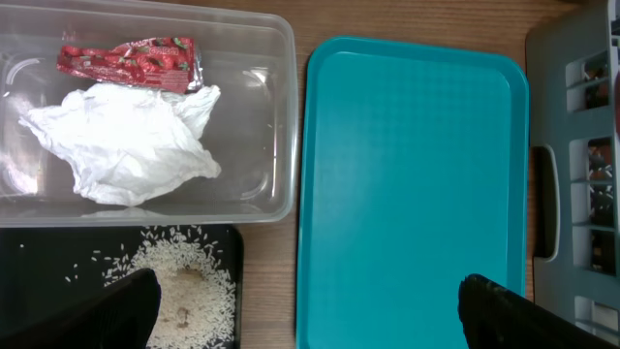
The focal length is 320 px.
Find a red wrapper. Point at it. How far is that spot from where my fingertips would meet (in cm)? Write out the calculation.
Where the fingertips would meet: pixel (307, 286), depth ≈ 9.5 cm
Red wrapper: pixel (131, 61), depth ≈ 31.7 cm
Ahead = object depth − fingertip depth = 31.7 − 9.5 = 22.2 cm
Right of the fingertips ≈ -18.1 cm
Down from the fingertips ≈ -14.9 cm
Straight-line distance = √(ahead² + right² + down²) = √(22.2² + (-18.1)² + (-14.9)²) = 32.3 cm
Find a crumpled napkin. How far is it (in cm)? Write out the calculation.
Location: (126, 145)
Opposite edges: (41, 144), (201, 144)
Span in pixels = 201 − 41 = 160 px
Real span ≈ 15.9 cm
Depth = focal length × real span / span in pixels = 320 × 15.9 / 160 = 31.8 cm
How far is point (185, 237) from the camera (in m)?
0.360
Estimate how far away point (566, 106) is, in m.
0.390
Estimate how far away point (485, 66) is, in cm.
42.6
